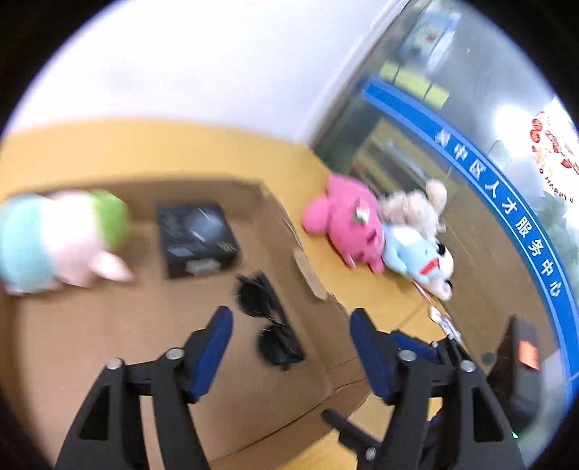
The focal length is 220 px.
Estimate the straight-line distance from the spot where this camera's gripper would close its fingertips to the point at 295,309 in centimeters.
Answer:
20.1

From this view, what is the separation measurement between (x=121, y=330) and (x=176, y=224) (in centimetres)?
15.0

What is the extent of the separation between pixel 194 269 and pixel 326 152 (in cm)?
84.5

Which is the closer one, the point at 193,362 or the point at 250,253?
the point at 193,362

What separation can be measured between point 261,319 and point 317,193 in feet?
1.46

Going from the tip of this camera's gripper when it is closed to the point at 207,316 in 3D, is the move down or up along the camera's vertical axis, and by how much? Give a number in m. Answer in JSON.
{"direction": "down", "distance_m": 0.048}

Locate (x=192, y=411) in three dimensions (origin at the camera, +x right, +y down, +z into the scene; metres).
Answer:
(-0.100, 0.168, 0.167)

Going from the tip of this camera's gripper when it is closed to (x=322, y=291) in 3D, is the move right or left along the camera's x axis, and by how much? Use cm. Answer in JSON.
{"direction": "right", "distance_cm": 4.2}

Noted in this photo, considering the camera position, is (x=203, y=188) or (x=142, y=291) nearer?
(x=142, y=291)

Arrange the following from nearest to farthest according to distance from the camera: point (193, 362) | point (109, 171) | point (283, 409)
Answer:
point (193, 362) < point (283, 409) < point (109, 171)

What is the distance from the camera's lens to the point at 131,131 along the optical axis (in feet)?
1.36

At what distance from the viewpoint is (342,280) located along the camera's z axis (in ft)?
1.40

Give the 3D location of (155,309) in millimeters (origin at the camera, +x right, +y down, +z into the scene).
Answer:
(-158, 71, 220)

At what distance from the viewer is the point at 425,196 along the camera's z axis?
548 mm

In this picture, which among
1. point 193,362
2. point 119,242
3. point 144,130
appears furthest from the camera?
point 144,130

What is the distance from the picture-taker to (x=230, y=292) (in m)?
0.29

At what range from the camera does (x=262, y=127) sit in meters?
0.74

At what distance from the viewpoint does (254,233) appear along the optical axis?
1.262 feet

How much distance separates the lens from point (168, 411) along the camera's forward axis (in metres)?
0.04

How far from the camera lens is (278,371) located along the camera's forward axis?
0.25m

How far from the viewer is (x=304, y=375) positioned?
25.5 centimetres

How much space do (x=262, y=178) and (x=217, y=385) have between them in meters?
0.47

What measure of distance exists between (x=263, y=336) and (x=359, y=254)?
26.1 cm

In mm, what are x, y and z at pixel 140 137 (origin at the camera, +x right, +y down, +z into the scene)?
(-378, -281, 414)

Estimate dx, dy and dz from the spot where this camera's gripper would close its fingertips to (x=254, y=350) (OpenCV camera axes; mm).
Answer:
(-43, 90, 120)

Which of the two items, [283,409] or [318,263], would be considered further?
[318,263]
